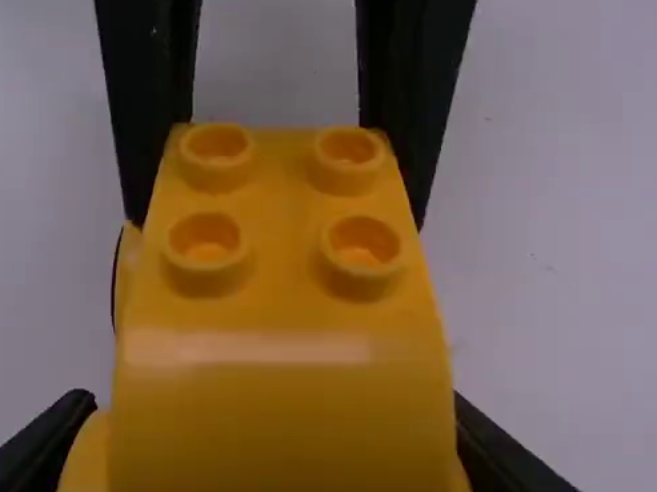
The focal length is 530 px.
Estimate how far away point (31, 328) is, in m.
0.12
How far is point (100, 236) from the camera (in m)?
0.14
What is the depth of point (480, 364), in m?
0.12
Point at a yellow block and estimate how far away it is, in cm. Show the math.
Pixel: (281, 390)
Edges: (119, 332), (441, 332)
Apparent size = 441 - 119 = 322 px
Real size ~ 3.8 cm
Distance from the camera = focal length * real size / apparent size = 530 * 3.8 / 322 = 6.3 cm
